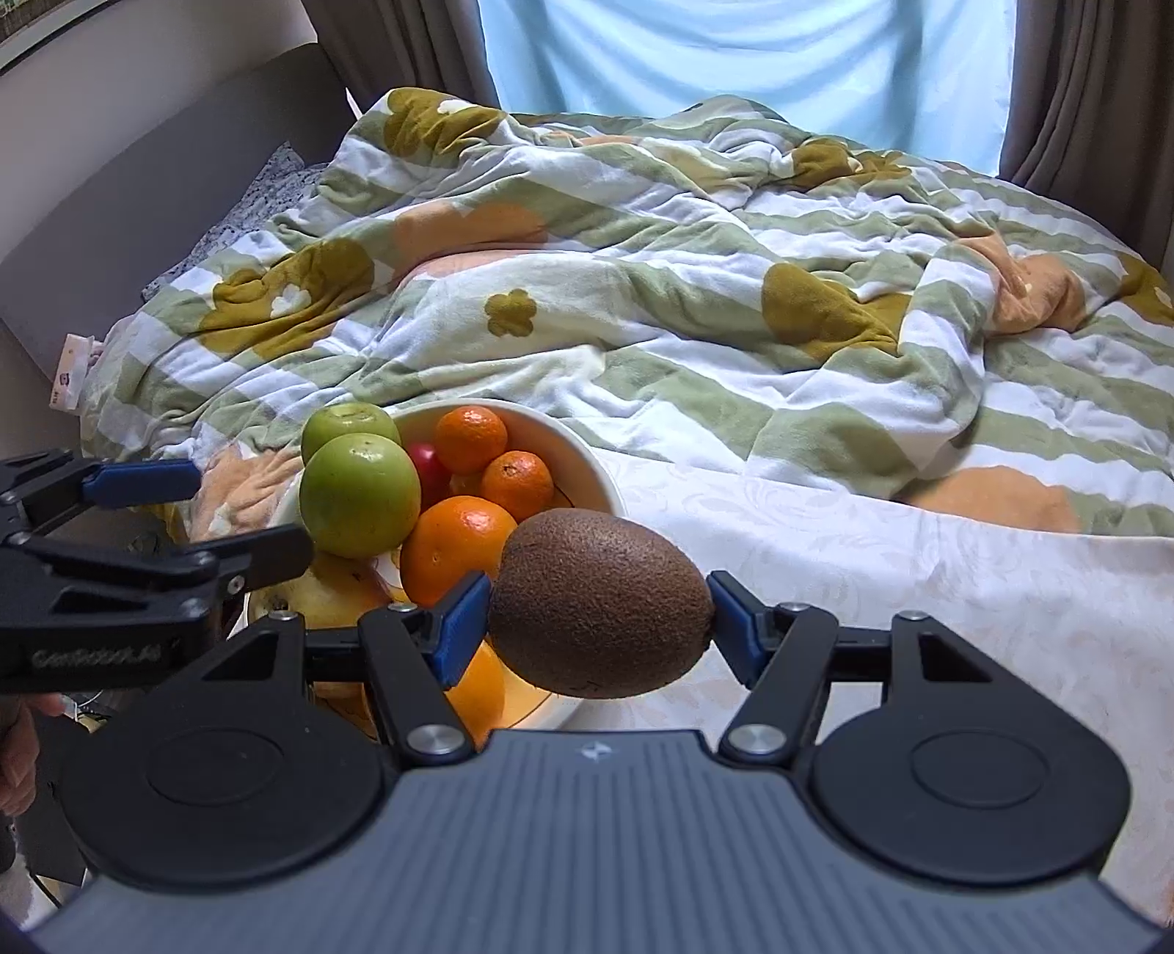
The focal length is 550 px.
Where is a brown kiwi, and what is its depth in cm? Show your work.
Pixel: (596, 607)
Edge pixels: (494, 585), (708, 631)
Span in pixels = sqrt((708 - 494)**2 + (631 - 585)**2) = 219 px
True span ~ 5.1 cm
Distance = focal length * true span / span in pixels = 550 * 5.1 / 219 = 12.8 cm
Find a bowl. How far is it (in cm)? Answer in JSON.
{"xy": [580, 478], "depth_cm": 24.9}
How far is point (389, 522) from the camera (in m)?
0.203
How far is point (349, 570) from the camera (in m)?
0.205
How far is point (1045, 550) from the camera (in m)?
0.213
